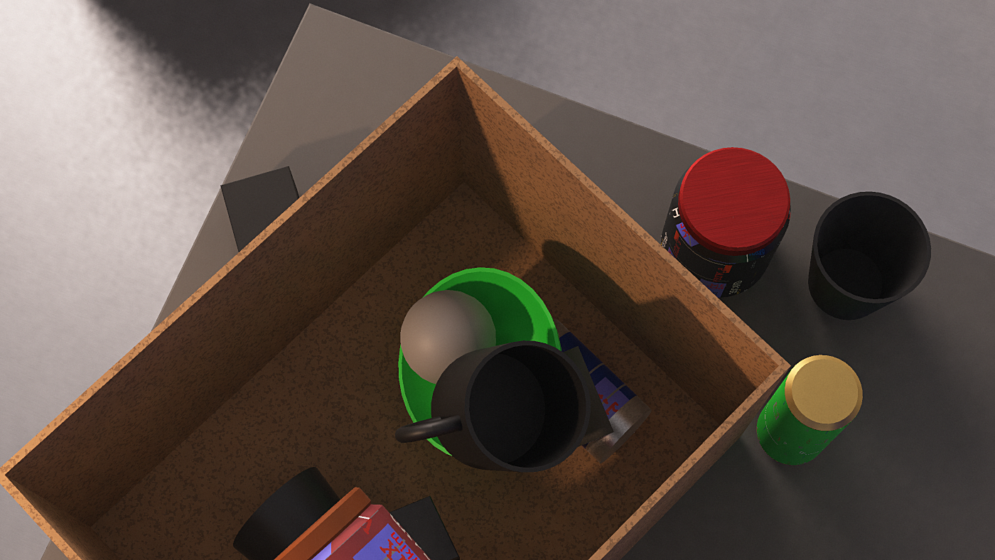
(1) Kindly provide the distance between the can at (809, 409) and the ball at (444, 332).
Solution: 256 millimetres.
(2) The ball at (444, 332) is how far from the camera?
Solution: 1116 millimetres.
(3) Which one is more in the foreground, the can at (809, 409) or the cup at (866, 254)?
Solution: The can.
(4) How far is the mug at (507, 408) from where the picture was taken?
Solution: 1095 millimetres.
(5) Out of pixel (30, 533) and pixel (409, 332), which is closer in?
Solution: Pixel (409, 332).
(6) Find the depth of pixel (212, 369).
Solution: 1138 millimetres.
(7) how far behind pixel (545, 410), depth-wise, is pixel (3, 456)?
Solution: 1042 millimetres.
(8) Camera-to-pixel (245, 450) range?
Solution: 1208 millimetres.
